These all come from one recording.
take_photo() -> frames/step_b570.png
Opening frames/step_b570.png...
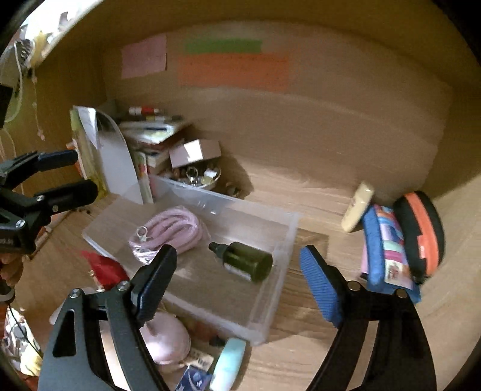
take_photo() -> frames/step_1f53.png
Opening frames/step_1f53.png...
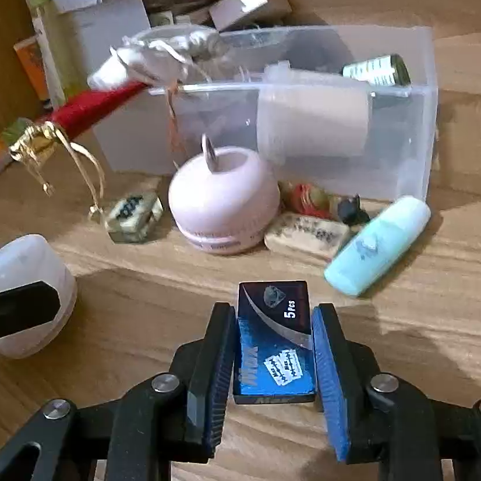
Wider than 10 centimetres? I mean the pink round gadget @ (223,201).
Nope
